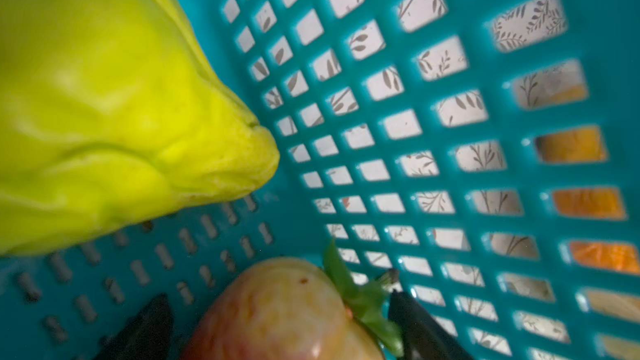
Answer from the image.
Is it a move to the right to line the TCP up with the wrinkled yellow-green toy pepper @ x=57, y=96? No.
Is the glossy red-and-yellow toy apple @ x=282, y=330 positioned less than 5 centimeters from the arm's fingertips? Yes.
